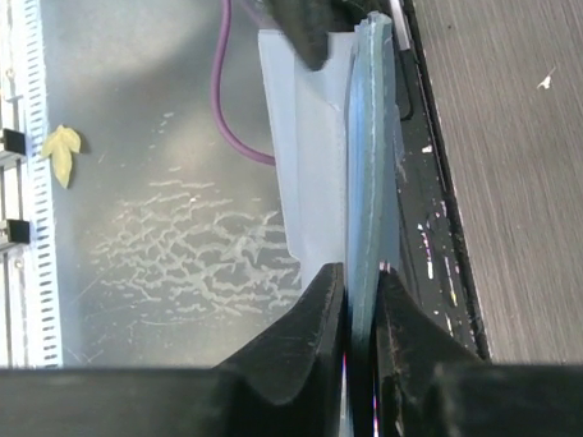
[request] Depth comparison between pixel 485,61 and pixel 313,32: which is farther?
[reply] pixel 485,61
[request] Is pixel 531,141 less than 27 cm from the camera? Write 1 for yes and 0 for no.
[reply] 0
[request] Check whether the distance from the camera to pixel 422,226 is below 100 cm. Write 1 for yes and 0 for no.
[reply] 1
[request] Is pixel 380,359 at a shallower depth than pixel 44,125? Write 1 for yes and 0 for no.
[reply] 1
[request] distance from camera to pixel 515,173?
[reply] 45.9 cm
